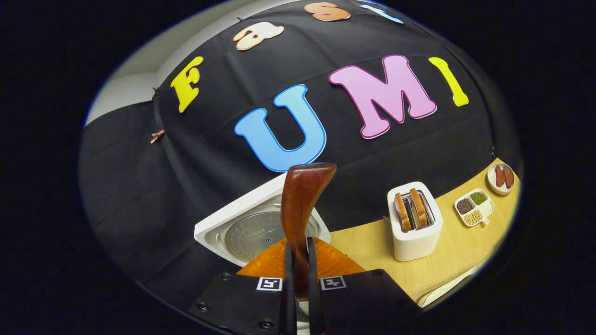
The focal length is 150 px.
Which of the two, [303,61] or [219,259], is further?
[219,259]

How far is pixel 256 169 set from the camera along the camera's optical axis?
23.13 inches

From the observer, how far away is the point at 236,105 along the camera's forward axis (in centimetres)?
50.1

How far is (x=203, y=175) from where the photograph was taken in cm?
59.0

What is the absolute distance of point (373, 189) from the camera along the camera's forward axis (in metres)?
0.559

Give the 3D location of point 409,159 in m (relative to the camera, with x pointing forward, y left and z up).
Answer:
(0.464, -0.428, 0.048)

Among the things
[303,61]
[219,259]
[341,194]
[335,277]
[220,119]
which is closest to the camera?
[335,277]

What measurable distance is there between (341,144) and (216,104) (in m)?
0.535

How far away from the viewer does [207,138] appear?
538 millimetres

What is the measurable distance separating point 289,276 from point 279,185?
16.5 centimetres

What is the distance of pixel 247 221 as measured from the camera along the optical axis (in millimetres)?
227

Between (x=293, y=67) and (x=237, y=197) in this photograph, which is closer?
(x=293, y=67)

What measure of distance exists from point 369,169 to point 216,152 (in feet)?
2.051

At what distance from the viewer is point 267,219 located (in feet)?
0.782

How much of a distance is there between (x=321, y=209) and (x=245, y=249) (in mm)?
440

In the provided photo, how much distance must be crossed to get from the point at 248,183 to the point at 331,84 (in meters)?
0.552

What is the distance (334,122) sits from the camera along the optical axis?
49.7 cm

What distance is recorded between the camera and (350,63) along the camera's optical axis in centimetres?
38.4

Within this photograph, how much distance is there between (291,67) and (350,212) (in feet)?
2.506

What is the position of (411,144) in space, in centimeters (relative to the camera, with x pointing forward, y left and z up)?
(44.0, -42.9, 10.9)

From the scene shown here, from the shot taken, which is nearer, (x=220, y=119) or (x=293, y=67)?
(x=293, y=67)

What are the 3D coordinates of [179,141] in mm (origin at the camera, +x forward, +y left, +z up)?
(531, 566, 154)

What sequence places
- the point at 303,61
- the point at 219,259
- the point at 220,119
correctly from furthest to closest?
the point at 219,259, the point at 220,119, the point at 303,61
